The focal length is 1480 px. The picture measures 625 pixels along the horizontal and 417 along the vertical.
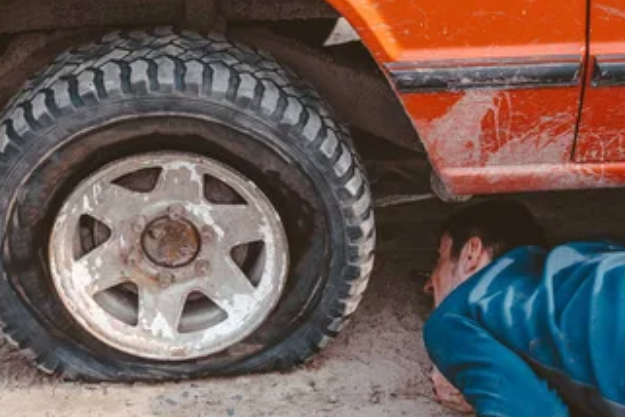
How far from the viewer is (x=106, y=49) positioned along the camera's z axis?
3472 millimetres

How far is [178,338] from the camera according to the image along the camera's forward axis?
12.1 ft

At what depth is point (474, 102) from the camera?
3.40 metres

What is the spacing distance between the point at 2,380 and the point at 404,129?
3.98 ft

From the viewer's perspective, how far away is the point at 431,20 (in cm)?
329

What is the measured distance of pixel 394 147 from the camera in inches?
158

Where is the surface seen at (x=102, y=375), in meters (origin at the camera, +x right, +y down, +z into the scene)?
(-0.53, 0.42, 3.73)

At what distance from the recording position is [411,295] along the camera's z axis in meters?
4.23

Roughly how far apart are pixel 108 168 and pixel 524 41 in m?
1.02

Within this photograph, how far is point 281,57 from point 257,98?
278mm

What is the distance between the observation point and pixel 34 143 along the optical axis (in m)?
3.44

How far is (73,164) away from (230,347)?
2.02 ft

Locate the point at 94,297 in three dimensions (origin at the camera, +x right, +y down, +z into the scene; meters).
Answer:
(-0.54, 0.22, 3.66)

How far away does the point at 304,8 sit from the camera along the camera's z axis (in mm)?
3579

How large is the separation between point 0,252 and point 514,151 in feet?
4.11

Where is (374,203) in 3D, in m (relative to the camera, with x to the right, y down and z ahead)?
(0.16, -0.01, 3.91)

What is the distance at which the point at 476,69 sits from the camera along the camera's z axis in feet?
11.0

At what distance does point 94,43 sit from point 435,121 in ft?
2.72
